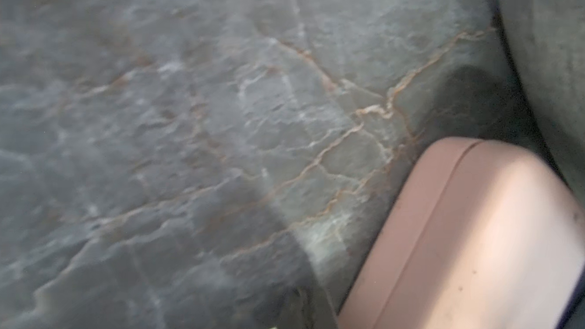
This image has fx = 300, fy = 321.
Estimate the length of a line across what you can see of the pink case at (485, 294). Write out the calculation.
Actual span ≈ 6.6 cm
Opposite edges: (376, 241), (555, 328)
Span in pixels = √((555 − 376)² + (328 − 241)²) = 199 px
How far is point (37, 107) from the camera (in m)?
0.063
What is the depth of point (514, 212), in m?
0.084
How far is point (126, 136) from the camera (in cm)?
7.0
